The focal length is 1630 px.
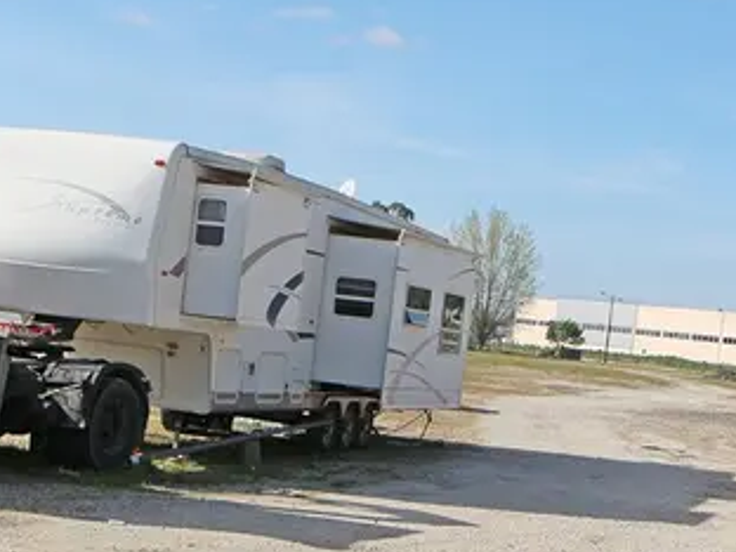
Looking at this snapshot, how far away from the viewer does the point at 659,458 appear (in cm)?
2737

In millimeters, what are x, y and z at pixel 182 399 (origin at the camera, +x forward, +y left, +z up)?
(18618, 2109, -1418)

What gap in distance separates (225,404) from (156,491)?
3.04m

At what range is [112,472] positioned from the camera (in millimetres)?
17075

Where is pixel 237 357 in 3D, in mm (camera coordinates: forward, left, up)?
(18955, 1515, -950)

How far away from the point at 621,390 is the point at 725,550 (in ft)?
152

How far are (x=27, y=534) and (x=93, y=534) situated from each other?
545 millimetres

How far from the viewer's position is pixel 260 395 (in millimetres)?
19712

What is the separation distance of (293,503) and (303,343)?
5.02m

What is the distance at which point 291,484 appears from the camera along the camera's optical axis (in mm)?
17944

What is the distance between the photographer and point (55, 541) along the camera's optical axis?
12067mm

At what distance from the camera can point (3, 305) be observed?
1745cm

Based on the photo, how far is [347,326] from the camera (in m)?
21.5

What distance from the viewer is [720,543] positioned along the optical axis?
1558cm

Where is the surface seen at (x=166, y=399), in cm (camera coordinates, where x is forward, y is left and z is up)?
(1859, 229, -142)

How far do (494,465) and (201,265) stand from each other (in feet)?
22.3

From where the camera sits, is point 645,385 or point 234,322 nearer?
point 234,322

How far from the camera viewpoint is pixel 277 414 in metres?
20.6

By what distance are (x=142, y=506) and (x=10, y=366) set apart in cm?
275
